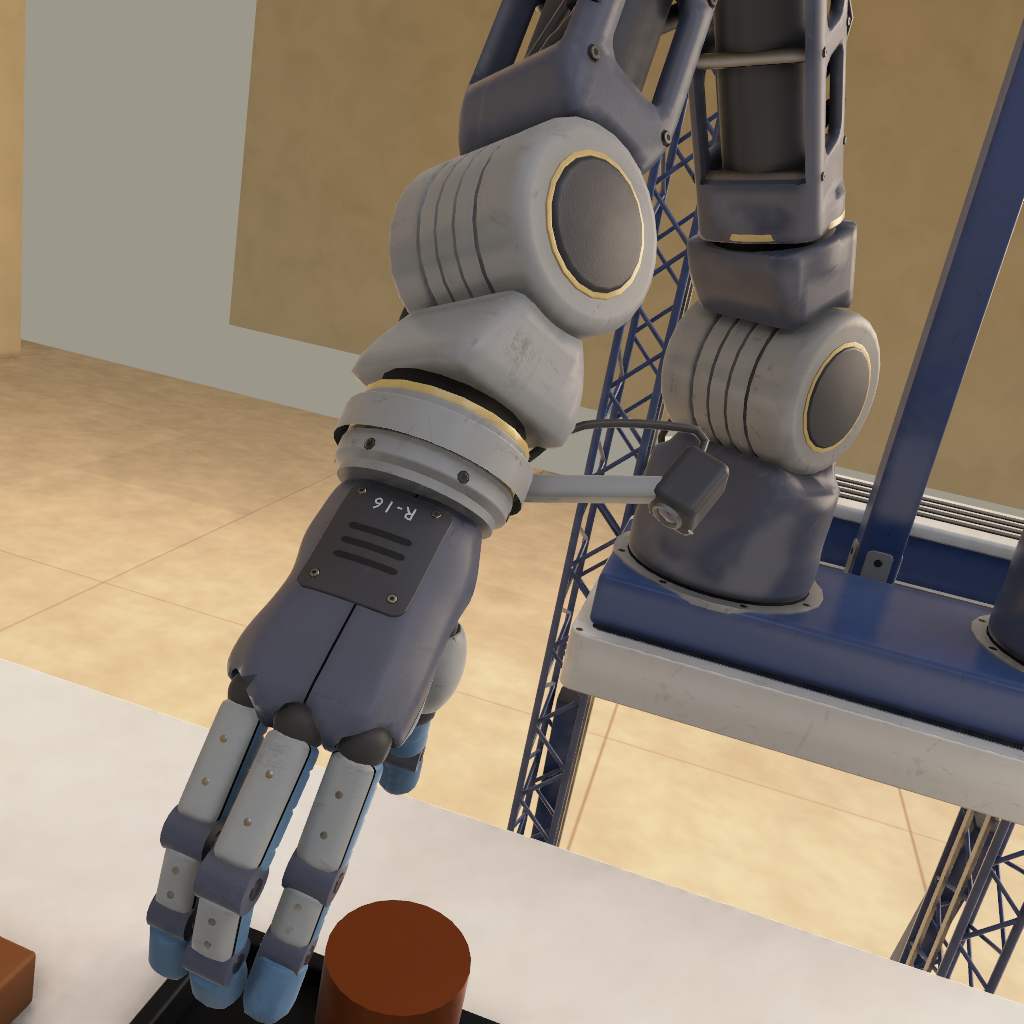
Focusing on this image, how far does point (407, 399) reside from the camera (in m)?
0.266

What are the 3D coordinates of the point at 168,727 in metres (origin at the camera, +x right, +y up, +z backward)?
(-0.207, -0.130, -0.537)

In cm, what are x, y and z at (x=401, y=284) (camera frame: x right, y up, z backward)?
(-3.9, 8.1, -31.7)

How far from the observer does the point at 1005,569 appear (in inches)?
33.70

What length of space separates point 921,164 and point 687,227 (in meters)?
1.599

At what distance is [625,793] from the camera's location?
7.201 feet

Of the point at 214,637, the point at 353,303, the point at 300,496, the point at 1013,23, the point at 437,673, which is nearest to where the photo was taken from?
the point at 437,673

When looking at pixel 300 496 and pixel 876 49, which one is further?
pixel 876 49

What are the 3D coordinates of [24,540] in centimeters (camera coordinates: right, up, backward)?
(-160.0, -9.4, -292.4)

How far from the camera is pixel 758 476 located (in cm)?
61.5

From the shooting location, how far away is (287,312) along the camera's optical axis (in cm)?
757.0

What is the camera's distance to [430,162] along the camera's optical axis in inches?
273.06

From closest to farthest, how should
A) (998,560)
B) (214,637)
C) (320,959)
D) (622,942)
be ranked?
(320,959)
(622,942)
(998,560)
(214,637)

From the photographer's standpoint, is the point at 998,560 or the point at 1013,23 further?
the point at 1013,23

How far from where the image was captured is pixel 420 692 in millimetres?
245

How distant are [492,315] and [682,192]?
675.6 cm

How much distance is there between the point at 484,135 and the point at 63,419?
448.9cm

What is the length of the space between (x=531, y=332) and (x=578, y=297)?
2.2 cm

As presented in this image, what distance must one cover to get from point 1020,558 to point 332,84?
24.325ft

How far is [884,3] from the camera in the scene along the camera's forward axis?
19.321ft

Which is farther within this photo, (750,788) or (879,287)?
(879,287)

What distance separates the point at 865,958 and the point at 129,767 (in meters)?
0.407

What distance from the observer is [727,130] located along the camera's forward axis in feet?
1.757
